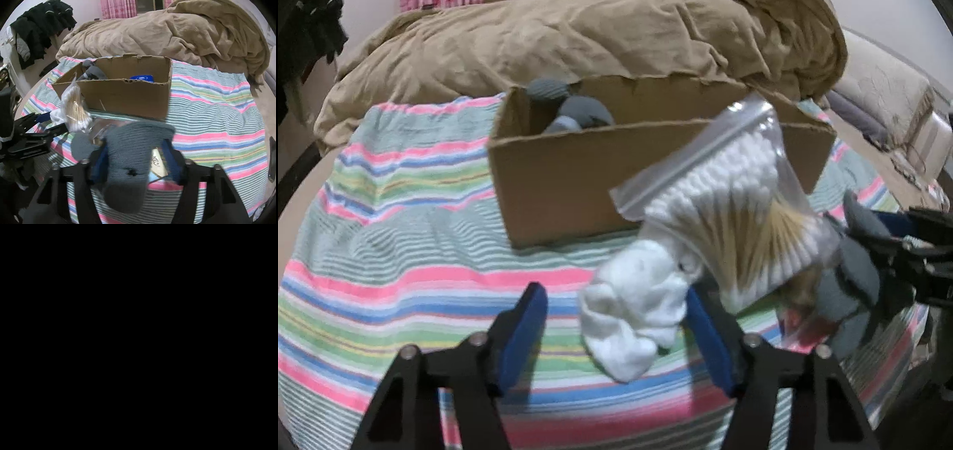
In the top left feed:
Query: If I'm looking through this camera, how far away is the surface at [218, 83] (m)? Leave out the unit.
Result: 0.235
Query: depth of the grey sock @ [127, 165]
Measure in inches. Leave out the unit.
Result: 3.9
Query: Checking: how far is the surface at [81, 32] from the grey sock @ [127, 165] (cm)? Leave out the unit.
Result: 77.1
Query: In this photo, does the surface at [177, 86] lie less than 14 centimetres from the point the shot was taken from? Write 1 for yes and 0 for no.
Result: 0
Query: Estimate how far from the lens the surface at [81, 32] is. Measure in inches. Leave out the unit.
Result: 18.6
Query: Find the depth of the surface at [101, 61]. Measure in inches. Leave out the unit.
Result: 9.8
